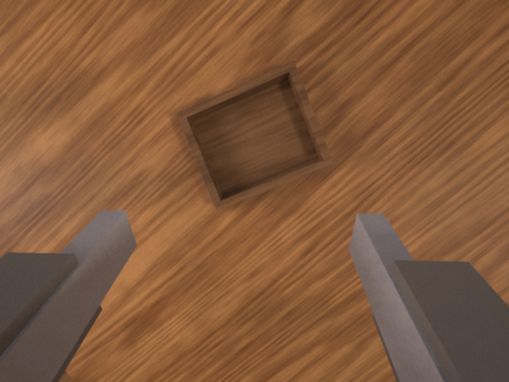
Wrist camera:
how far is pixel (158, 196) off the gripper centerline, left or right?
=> Left by 8.5 centimetres
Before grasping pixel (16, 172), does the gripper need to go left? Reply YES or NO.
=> YES
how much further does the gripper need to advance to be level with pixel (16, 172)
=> About 12.4 centimetres
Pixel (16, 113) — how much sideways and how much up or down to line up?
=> Left by 21.9 centimetres / up by 0.6 centimetres
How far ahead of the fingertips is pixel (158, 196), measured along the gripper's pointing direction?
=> About 11.0 centimetres
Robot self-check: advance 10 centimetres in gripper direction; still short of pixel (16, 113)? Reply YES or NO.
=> YES
